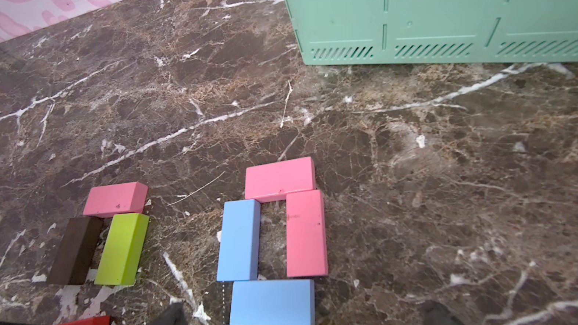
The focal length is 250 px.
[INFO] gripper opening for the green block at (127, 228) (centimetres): 3
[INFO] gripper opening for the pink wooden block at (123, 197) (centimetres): 3
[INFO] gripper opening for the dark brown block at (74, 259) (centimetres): 3
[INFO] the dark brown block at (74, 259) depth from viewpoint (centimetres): 24
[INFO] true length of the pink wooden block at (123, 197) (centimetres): 7
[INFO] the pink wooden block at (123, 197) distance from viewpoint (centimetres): 25
